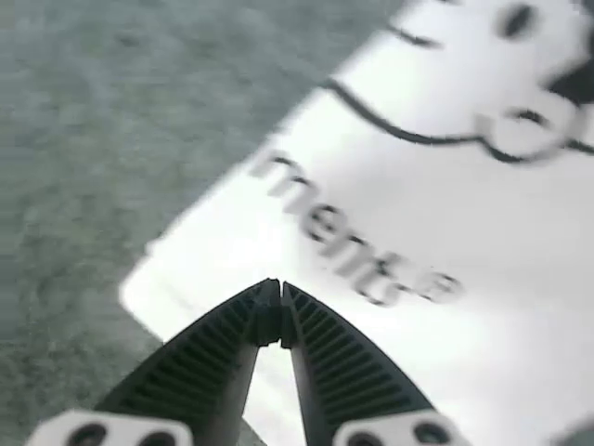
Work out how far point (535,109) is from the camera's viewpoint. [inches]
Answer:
5.6
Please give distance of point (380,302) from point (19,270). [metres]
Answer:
0.145
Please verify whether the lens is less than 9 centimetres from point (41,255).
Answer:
No.
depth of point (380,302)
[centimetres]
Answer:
16.2
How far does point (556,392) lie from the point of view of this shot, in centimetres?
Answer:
16.3
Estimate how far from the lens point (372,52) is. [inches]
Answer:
5.6
